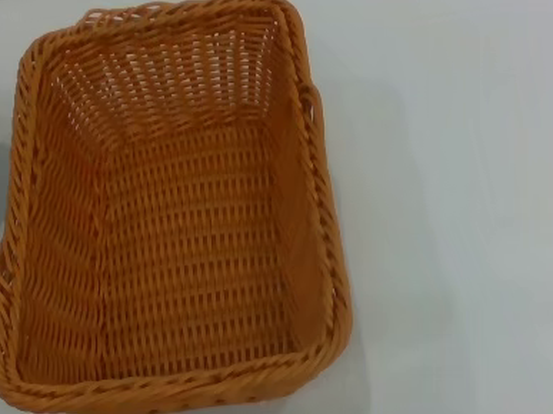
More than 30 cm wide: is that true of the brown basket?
no
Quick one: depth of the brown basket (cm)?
58.8
